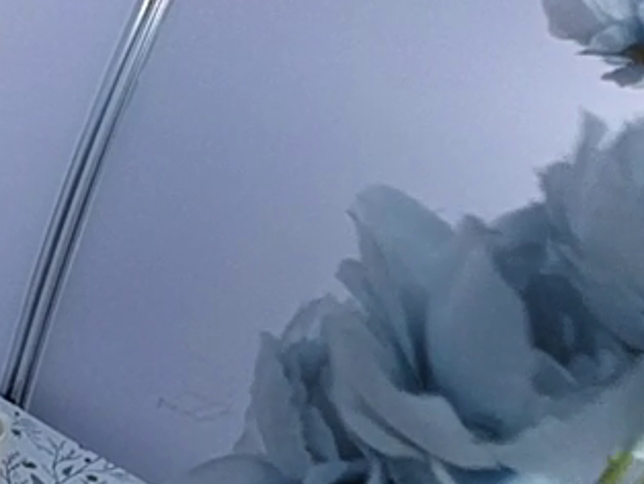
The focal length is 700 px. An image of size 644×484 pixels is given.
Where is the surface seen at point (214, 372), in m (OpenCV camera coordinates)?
(-0.130, 0.157, 0.826)

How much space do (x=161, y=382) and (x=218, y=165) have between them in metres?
0.278

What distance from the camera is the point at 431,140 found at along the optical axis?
77.4 centimetres

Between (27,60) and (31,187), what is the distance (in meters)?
0.164

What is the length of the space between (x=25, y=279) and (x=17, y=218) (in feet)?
0.324

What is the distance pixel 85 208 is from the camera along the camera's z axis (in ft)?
2.875

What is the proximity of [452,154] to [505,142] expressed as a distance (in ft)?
0.202

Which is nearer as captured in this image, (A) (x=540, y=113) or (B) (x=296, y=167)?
(A) (x=540, y=113)

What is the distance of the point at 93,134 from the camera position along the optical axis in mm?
855

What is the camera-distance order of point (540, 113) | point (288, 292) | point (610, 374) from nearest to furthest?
point (610, 374), point (540, 113), point (288, 292)

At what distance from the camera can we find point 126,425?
0.853 meters

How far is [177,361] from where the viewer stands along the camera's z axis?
0.838 m

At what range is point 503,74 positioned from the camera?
0.757 m

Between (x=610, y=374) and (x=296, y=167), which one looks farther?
(x=296, y=167)

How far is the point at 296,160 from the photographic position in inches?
31.94

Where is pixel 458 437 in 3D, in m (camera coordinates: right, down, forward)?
(0.019, 0.027, 0.092)

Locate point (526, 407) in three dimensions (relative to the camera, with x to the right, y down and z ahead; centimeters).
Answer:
(2.8, 2.2, 9.0)

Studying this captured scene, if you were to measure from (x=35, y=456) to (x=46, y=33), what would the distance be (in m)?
0.475

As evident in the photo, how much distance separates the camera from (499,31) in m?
0.760

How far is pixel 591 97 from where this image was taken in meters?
0.733

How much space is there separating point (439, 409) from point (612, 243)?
0.107 ft

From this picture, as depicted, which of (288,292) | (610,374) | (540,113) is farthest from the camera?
(288,292)

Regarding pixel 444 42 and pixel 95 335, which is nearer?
pixel 444 42
